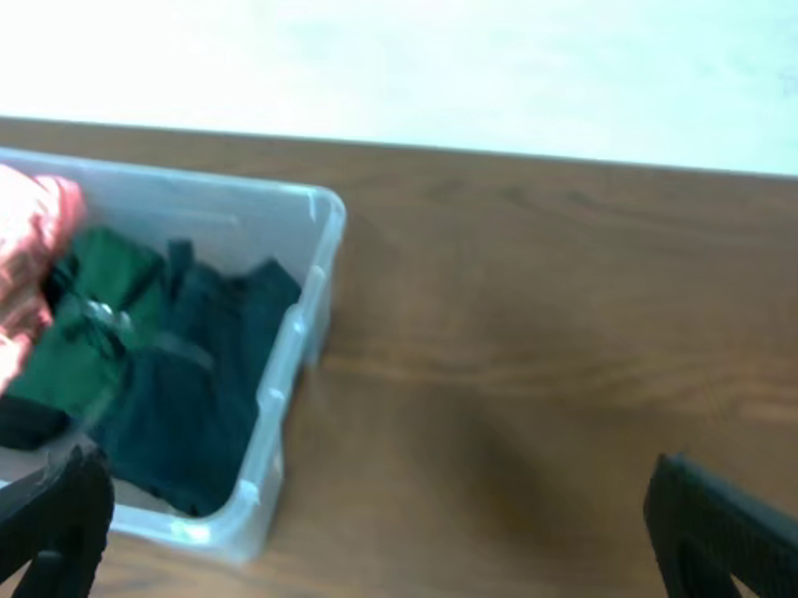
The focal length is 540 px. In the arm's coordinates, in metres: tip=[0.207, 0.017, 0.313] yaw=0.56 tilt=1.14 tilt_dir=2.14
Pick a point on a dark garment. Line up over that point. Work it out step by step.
Dark garment: pixel (172, 432)
Spot straight below the gripper: below the picture
Offset right in the picture ≈ -0.149 m
Offset up in the picture ≈ 0.132 m
Picture right, in the arm's axes = (cos(yaw), sin(yaw)) = (cos(0.56), sin(0.56)) = (0.847, 0.531)
Picture up, in the arm's axes = (-sin(yaw), cos(yaw)) = (-0.531, 0.847)
Move = offset right × picture right + offset up × picture up = -0.149 × (0.847, 0.531) + 0.132 × (-0.531, 0.847) = (-0.196, 0.033) m
Goal = tip + move = (0.207, 0.017) + (-0.196, 0.033) = (0.011, 0.050) m
Length of the move = √((-0.196)² + 0.033²) = 0.199 m
Lined up before moving (within 0.02 m)? 0.199 ≥ 0.02, so no
